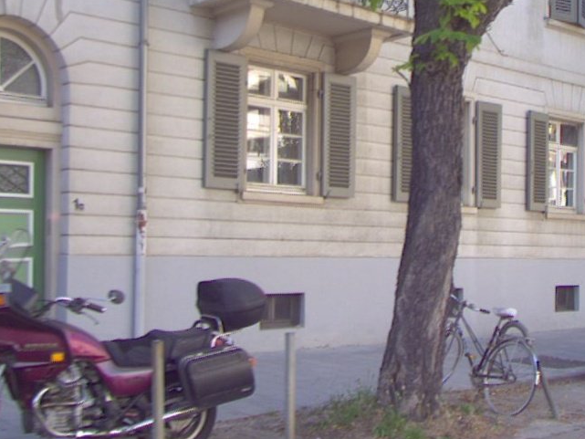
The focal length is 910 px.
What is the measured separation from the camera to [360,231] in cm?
1295

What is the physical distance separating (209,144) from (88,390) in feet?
19.2

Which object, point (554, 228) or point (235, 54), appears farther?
point (554, 228)

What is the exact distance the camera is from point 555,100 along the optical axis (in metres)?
16.0

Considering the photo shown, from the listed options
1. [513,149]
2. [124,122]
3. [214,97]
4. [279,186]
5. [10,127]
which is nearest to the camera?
[10,127]

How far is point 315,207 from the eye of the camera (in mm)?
12423

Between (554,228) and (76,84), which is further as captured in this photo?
(554,228)

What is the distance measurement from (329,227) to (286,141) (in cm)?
139

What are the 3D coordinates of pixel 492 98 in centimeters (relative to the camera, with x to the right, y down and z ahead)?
(333, -193, 1491)

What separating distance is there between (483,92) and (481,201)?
1712 mm

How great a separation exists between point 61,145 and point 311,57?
3.78 m

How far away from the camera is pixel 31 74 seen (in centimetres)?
1101

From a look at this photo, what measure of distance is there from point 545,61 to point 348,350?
272 inches

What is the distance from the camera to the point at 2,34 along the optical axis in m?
10.2

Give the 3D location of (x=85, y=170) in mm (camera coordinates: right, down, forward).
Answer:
(-2320, -534, 10354)

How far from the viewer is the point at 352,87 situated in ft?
41.8

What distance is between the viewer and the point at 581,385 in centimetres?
1009

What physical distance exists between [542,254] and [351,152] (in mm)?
4892

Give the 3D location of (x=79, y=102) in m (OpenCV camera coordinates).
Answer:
(-2.36, -1.26, 10.33)

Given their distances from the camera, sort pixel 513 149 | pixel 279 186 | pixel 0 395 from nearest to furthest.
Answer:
pixel 0 395, pixel 279 186, pixel 513 149

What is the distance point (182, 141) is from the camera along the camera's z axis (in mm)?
11158

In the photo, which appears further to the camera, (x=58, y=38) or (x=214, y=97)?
(x=214, y=97)

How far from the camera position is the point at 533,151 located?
50.7 feet
